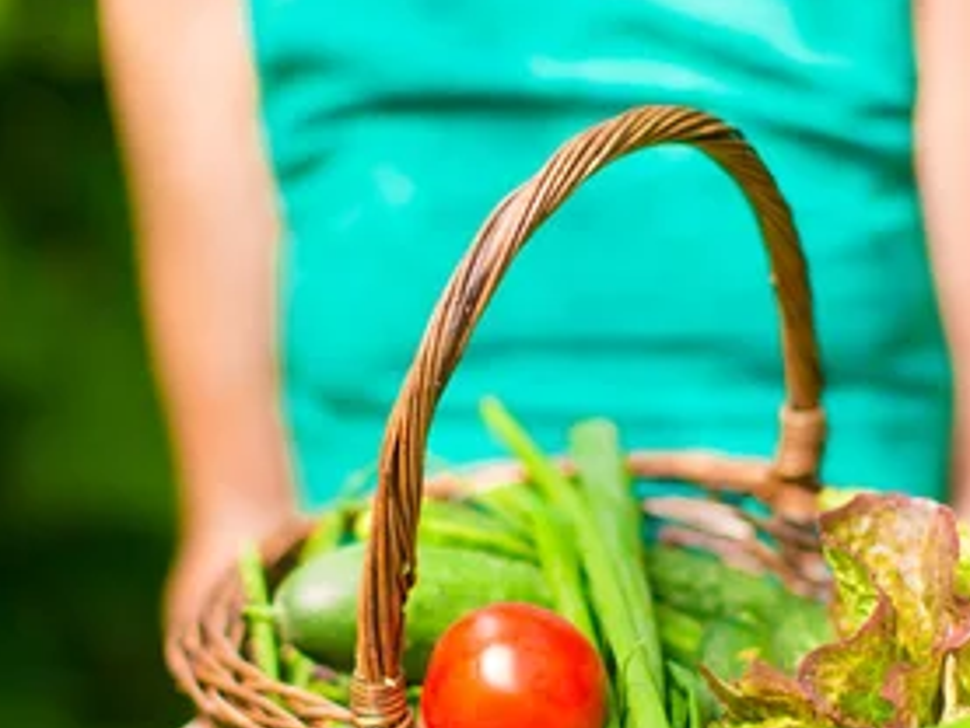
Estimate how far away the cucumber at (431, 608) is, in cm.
104.2
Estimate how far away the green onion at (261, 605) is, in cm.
107.3
